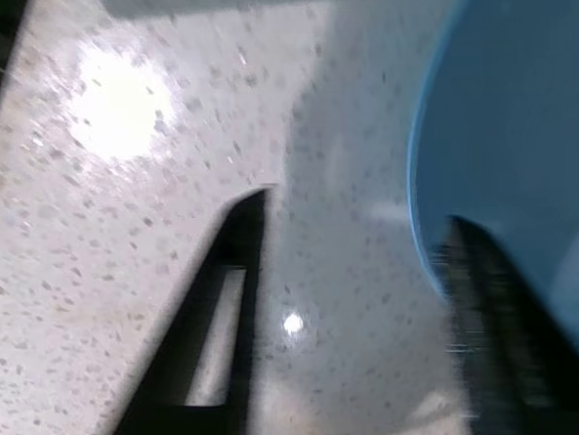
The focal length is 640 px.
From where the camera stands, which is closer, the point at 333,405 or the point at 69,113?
the point at 69,113

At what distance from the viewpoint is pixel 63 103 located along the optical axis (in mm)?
194

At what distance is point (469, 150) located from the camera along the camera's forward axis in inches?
8.69

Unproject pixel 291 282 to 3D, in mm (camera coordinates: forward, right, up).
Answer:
(243, 1, -25)

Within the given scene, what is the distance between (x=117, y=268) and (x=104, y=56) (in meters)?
0.07

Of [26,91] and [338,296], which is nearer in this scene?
[26,91]

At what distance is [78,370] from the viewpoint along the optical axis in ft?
0.79

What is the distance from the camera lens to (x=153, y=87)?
0.20m

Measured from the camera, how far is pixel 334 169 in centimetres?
22.5

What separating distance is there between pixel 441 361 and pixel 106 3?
198 mm

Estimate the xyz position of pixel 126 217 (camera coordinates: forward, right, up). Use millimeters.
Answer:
(216, -55, 0)

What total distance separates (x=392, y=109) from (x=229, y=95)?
56 millimetres

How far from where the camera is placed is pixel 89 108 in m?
0.20

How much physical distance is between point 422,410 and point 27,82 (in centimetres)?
21.6

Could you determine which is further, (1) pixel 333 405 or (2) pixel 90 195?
(1) pixel 333 405

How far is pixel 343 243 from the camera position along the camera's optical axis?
0.788 feet

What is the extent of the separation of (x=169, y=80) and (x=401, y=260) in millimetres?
113

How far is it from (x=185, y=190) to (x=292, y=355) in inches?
3.42

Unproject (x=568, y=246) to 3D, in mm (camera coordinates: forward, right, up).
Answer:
(252, 112, -12)

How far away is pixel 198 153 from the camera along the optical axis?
0.695 feet

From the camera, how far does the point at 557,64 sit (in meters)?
0.21
